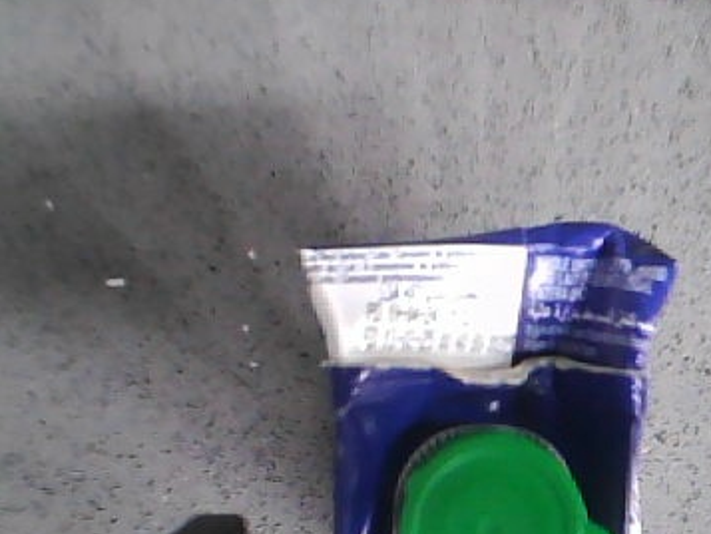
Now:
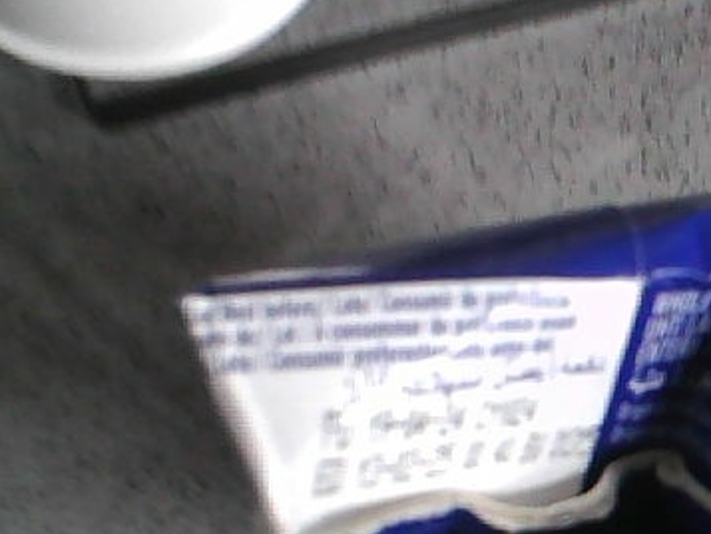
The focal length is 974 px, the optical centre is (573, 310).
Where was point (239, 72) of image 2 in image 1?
out of view
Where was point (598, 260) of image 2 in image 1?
moved
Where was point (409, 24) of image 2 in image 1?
out of view
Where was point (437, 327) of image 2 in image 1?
moved
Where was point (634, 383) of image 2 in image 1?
moved
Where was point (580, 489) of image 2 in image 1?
moved
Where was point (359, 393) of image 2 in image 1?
moved
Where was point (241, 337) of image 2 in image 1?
on the gripper
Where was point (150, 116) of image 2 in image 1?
out of view
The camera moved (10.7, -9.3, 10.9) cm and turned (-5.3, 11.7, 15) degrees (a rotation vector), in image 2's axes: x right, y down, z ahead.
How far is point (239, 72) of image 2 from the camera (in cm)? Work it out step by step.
Same point in image 1: out of view, so can't triangulate
Depth by eye ≈ 31.1 cm
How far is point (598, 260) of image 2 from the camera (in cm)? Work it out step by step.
Same point in image 1: it moved, so can't triangulate
Depth by eye ≈ 7.3 cm
